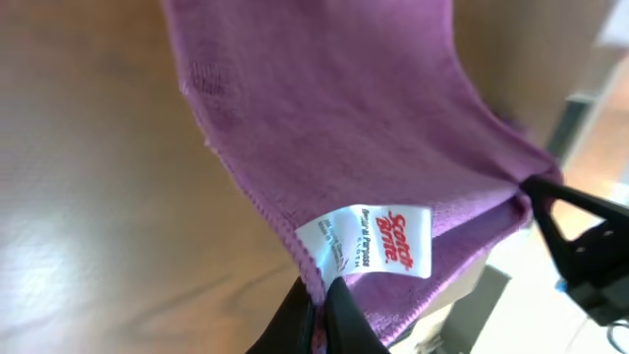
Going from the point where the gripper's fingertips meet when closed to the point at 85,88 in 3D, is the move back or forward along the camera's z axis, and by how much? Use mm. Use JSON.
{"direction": "forward", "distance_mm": 94}

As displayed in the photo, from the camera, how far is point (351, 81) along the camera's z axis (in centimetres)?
26.7

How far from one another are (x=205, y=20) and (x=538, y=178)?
0.28 meters

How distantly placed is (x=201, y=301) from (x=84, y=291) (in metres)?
0.10

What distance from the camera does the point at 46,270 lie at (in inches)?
8.58

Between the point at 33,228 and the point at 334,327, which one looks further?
the point at 33,228

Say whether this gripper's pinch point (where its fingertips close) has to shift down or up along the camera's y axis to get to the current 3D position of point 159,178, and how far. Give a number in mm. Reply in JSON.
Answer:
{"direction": "up", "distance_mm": 33}

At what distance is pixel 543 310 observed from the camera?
8.150 feet

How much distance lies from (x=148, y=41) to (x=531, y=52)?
1.867 ft

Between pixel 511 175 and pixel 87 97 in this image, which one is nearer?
pixel 87 97

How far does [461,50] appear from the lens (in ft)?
1.31

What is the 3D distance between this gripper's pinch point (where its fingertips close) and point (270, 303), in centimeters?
31.6

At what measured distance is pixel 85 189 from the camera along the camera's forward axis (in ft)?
0.69

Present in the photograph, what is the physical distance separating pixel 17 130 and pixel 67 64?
46 mm

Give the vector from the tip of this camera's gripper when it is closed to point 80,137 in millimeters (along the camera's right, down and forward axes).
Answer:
(-147, -59, 102)

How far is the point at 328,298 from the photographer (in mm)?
77

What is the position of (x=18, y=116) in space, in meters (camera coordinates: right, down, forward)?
(-0.166, -0.034, 0.176)

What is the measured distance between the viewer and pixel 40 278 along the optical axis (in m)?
0.22

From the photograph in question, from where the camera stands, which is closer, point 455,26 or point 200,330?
point 200,330

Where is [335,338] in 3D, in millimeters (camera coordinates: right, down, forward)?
(4, 30, 60)

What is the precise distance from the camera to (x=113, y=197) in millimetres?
224

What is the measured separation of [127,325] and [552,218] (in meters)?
0.37

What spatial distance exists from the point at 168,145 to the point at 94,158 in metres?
0.05

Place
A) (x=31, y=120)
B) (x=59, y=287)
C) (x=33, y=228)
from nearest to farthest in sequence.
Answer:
(x=31, y=120) < (x=33, y=228) < (x=59, y=287)

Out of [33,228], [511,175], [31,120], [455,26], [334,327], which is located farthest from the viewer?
[455,26]

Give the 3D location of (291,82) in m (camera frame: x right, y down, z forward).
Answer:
(-0.019, -0.071, 0.237)

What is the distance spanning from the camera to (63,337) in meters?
0.24
